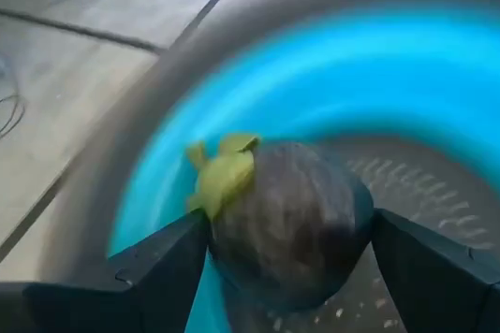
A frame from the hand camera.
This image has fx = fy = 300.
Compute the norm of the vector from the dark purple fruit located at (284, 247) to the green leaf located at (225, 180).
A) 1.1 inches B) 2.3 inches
A
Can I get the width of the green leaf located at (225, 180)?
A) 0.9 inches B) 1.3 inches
A
